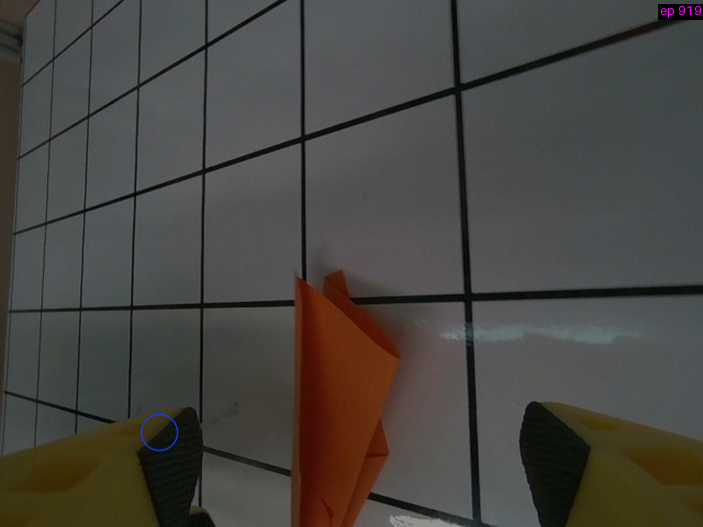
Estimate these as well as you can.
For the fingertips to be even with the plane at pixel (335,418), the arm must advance 3.7 inches.
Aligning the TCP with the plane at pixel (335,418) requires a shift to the left.
